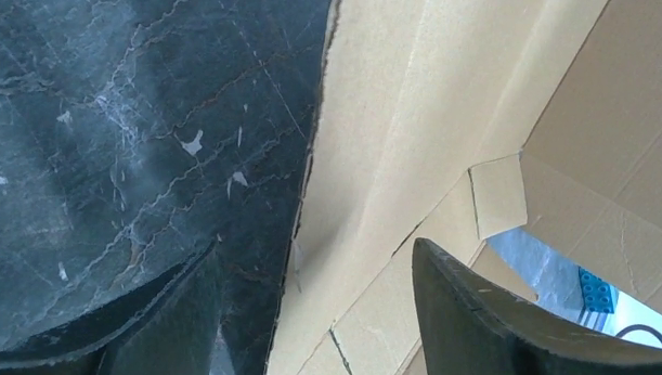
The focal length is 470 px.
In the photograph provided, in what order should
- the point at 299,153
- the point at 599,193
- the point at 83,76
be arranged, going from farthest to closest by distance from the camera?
the point at 599,193 → the point at 299,153 → the point at 83,76

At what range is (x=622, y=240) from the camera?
1.102 feet

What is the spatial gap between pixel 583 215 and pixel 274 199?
252 mm

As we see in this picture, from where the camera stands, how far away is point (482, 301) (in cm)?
9.4

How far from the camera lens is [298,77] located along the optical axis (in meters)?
0.222

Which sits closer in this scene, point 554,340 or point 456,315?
point 554,340

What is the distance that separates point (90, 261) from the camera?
0.483 feet

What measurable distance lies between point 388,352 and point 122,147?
0.185 meters

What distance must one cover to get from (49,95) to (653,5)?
0.310 metres

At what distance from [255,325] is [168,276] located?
9.3cm

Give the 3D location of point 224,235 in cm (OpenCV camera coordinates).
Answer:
(-4.3, 1.9, 18.7)

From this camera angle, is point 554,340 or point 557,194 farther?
point 557,194

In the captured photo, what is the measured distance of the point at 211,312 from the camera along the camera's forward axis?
0.416 ft

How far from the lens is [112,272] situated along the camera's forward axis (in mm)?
152

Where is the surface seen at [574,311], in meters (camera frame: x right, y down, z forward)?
(0.290, 0.148, 0.559)

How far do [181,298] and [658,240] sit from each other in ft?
1.110

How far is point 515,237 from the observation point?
42.1 centimetres

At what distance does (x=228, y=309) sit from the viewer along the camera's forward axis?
18.6 cm

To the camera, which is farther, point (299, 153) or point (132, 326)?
point (299, 153)

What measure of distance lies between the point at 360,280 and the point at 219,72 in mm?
118

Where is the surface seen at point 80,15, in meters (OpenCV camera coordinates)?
(-0.080, -0.055, 0.148)

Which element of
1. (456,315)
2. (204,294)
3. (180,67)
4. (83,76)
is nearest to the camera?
(456,315)

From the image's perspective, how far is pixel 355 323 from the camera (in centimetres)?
24.5
